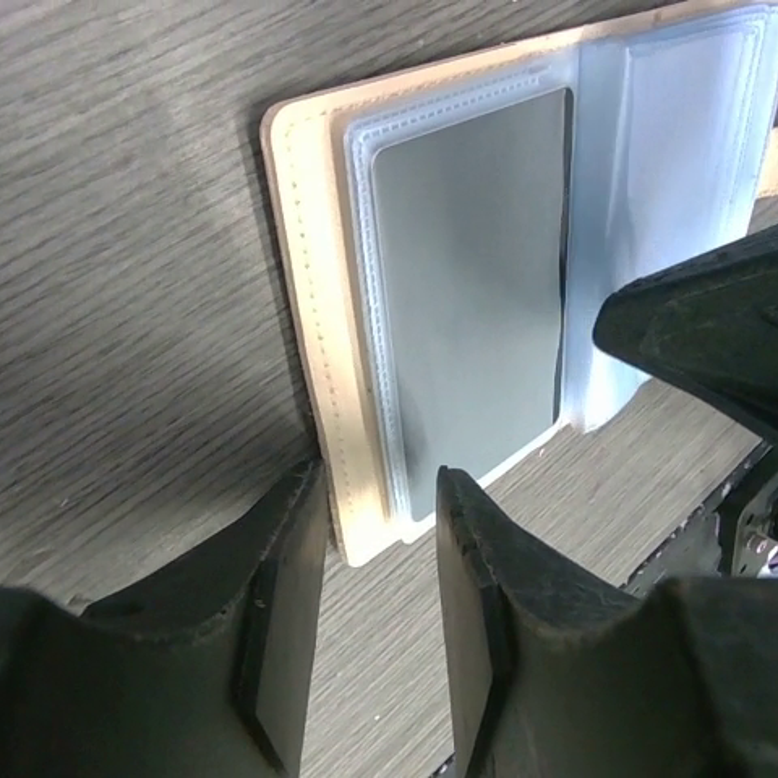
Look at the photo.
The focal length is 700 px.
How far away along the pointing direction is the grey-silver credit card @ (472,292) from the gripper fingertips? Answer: 3.3 cm
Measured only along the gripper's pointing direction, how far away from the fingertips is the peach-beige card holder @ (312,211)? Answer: 1.9 cm
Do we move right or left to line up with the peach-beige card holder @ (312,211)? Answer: Left
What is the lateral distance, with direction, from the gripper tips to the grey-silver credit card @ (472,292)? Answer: Right: 2.1 cm
